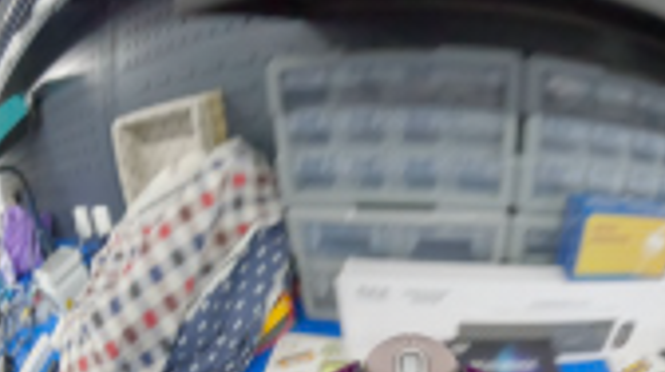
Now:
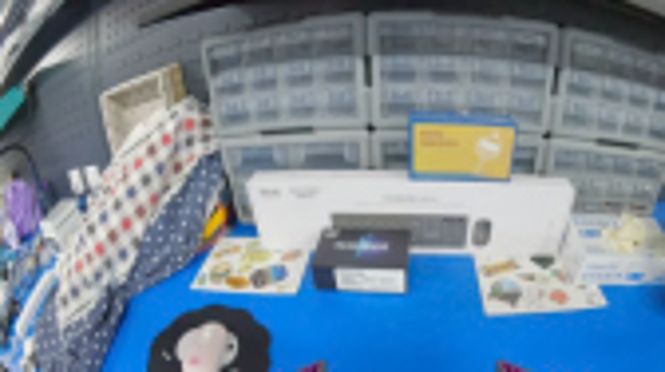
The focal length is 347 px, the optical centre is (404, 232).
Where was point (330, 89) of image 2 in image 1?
[466, 153]
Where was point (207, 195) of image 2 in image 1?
[269, 285]
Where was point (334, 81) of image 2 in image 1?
[472, 143]
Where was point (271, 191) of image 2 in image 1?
[375, 291]
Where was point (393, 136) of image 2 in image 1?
[543, 223]
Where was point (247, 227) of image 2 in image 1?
[321, 324]
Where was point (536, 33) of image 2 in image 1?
out of view
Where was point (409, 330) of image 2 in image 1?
out of view
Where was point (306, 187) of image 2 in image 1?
[430, 290]
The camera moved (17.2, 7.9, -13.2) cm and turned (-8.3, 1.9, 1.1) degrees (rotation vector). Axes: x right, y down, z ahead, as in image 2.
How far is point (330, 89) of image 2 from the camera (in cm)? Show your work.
In image 1: (466, 153)
Lens distortion: too large to triangulate
Depth by eye ≈ 50.5 cm
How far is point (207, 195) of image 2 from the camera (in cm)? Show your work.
In image 1: (269, 285)
Lens distortion: too large to triangulate
Depth by eye ≈ 57.3 cm
